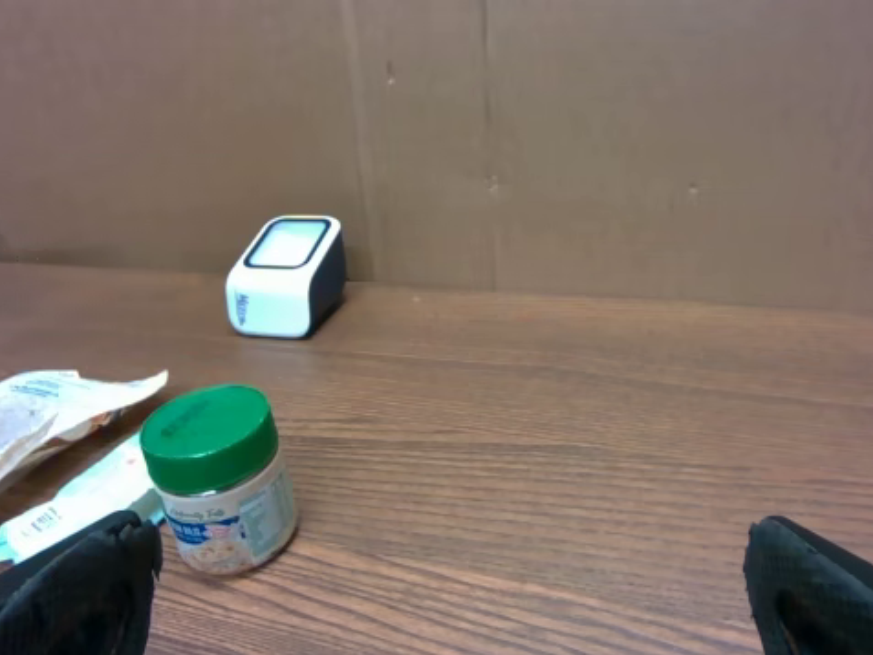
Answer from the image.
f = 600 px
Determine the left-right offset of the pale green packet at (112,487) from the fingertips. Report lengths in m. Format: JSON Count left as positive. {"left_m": 0.213}
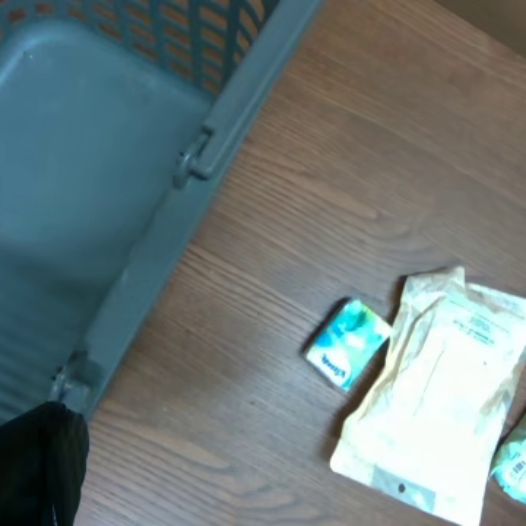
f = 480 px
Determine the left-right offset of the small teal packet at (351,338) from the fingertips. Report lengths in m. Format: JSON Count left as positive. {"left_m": -0.042}
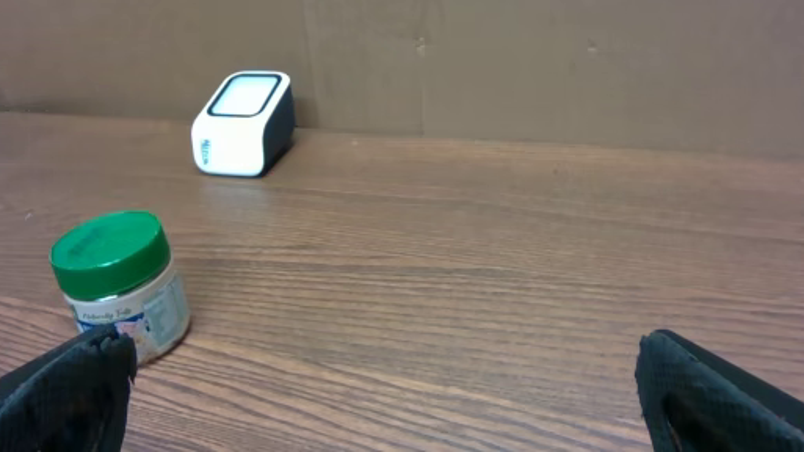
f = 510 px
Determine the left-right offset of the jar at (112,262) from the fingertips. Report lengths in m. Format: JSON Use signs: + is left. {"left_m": 0.168}
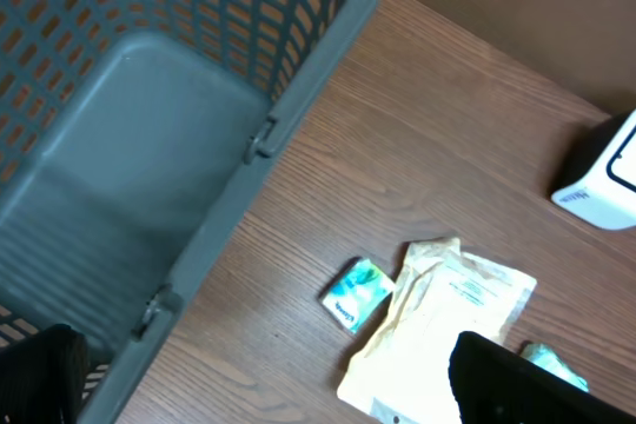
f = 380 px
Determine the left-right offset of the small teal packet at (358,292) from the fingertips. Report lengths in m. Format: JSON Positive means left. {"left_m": -0.106}
